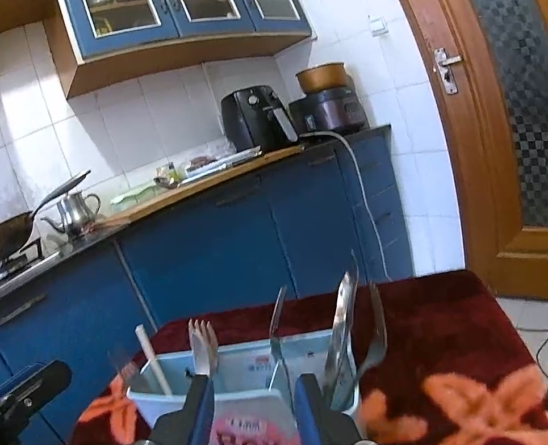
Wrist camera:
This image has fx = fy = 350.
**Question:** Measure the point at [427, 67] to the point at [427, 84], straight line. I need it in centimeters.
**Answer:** About 9.2 centimeters.

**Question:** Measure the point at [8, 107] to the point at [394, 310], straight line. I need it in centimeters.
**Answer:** About 138.0 centimeters.

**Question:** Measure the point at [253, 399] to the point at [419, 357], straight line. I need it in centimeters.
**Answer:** About 21.6 centimeters.

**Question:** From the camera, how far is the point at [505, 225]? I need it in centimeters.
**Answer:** 118.1 centimeters from the camera.

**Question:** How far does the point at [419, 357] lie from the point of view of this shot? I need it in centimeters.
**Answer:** Approximately 33.7 centimeters.

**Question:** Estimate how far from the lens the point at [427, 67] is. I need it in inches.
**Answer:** The depth is 47.6 inches.

